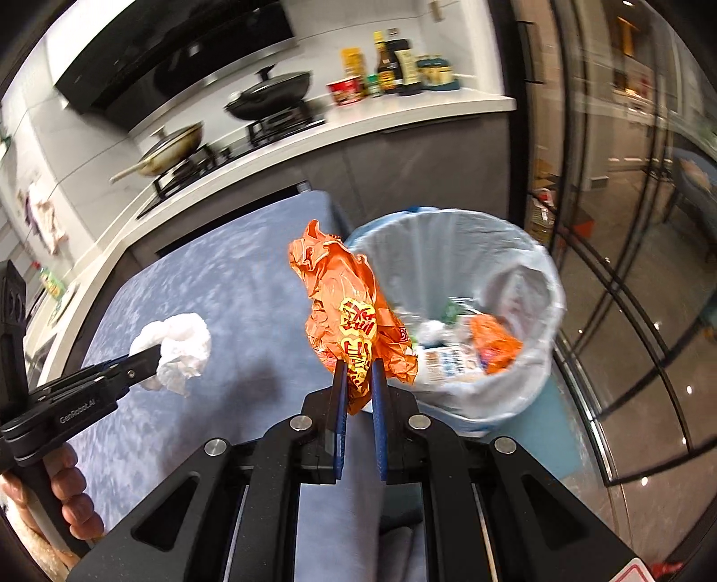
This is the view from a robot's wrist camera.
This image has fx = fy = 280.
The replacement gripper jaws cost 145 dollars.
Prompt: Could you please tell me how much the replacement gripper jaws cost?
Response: The replacement gripper jaws cost 145 dollars.

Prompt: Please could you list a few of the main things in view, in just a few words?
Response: Wrappers, bin, table, pans, bottles, grippers

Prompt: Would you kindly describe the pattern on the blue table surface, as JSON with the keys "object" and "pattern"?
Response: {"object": "table surface", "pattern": "mottled"}

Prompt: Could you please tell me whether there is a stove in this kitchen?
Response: Yes, there is a stove in the kitchen.

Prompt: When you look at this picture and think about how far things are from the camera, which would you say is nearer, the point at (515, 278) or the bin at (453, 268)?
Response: point at (515, 278)

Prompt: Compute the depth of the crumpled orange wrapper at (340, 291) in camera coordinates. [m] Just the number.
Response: 0.13

